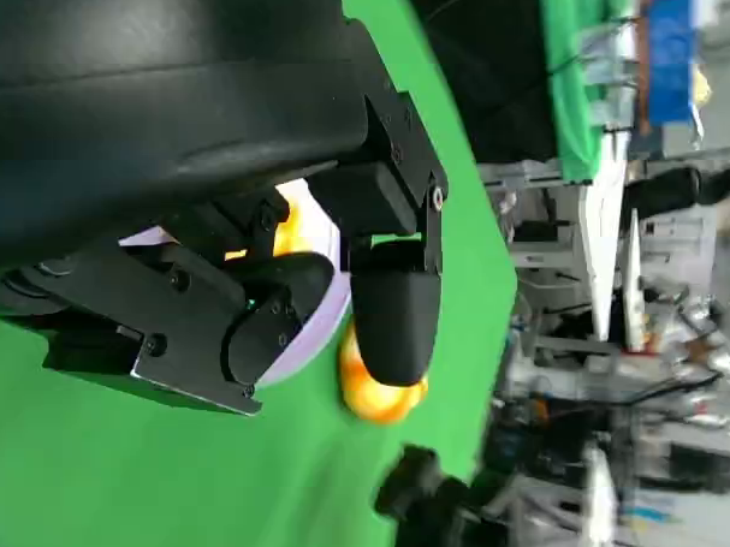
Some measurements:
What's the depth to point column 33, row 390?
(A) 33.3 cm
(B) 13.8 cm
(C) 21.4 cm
C

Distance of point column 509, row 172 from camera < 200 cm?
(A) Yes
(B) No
A

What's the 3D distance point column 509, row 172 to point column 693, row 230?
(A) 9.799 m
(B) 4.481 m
B

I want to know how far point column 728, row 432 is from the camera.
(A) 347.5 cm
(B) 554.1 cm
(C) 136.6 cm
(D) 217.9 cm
D

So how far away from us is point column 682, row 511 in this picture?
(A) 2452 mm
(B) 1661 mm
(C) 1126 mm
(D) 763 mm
A

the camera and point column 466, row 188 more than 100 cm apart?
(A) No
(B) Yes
A

